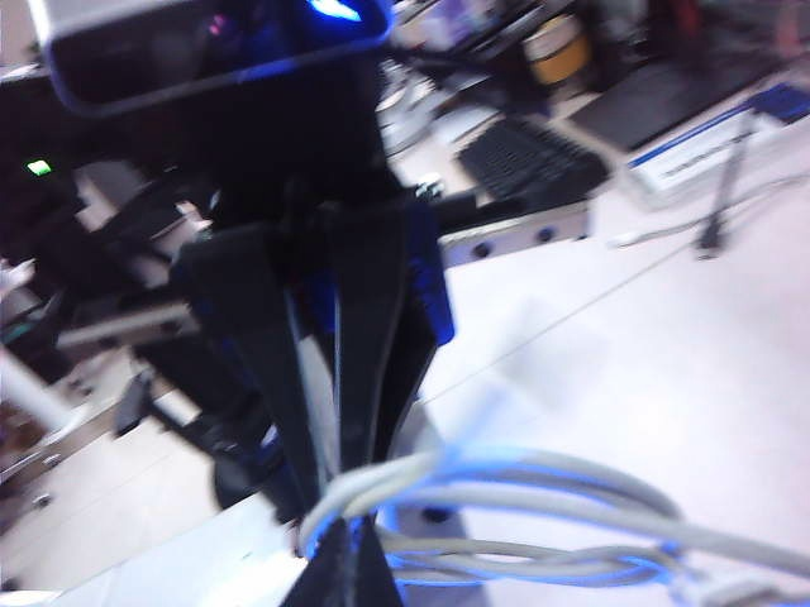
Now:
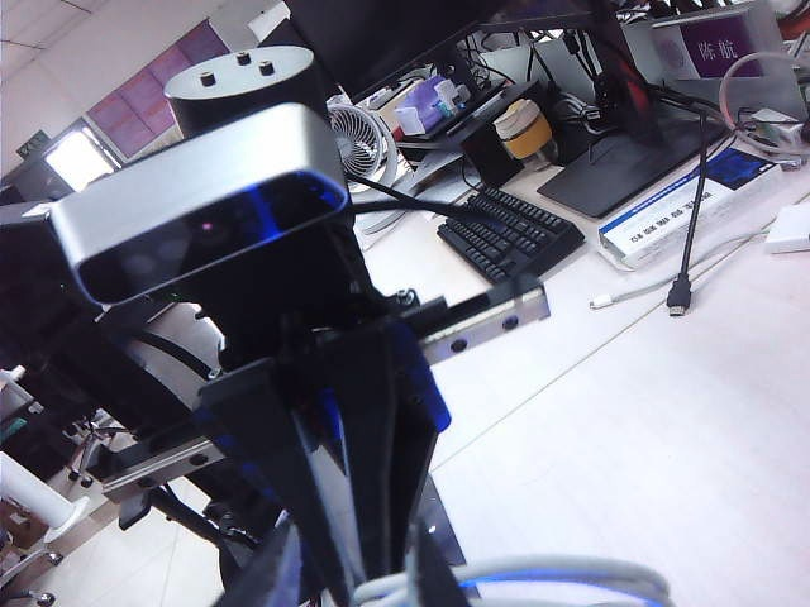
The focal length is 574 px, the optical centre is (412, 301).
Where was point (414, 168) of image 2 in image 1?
[435, 90]
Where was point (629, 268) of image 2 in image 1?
[657, 206]
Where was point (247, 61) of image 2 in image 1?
out of view
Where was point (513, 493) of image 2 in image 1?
[511, 428]
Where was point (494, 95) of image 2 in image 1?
[530, 10]
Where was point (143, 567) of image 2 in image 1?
[138, 474]
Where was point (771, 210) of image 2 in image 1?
out of view
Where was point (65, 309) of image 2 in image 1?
[44, 193]
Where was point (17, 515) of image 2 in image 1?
[17, 417]
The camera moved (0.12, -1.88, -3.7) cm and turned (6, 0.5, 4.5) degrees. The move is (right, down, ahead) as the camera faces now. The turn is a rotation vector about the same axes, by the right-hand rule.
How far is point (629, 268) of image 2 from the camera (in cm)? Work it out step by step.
In image 1: (657, 206)
Lens distortion: small
Corrected for the turn = (657, 206) rotated by (-6, -0.5, -4.5) degrees = (642, 249)
Disparity in y = 249 - 268 = -19 px
Pixels from centre = 249 - 301 = -52 px
Depth = (focal length · move down - pixels from centre · move ahead) / disparity = (574 · (-1.88) - (-52) · (-3.7)) / (-19) = (-1079.12 - 192.4) / (-19) = -1271.52 / (-19) = 66.9 cm
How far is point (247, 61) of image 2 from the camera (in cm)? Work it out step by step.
In image 1: out of view, so can't triangulate
Depth by eye ≈ 22.5 cm
